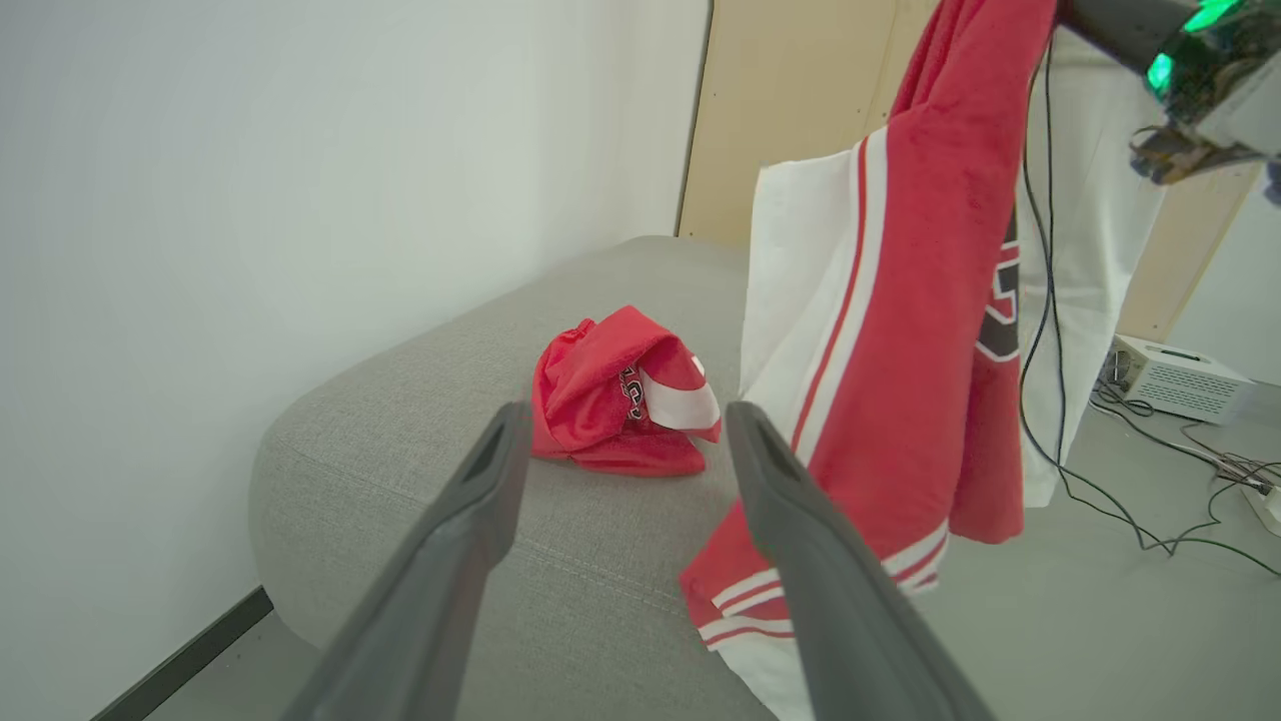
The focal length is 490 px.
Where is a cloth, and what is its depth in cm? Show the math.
Location: (624, 399)
Edge pixels: (626, 306), (626, 474)
Span in pixels = 474 − 306 = 168 px
Actual span ≈ 12.5 cm
Distance from the camera = focal length × actual span / span in pixels = 490 × 12.5 / 168 = 36.5 cm
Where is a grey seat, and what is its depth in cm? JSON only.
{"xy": [588, 652], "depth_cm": 31.9}
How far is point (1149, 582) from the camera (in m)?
0.81
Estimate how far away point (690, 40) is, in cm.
150.7
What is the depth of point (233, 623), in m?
0.54
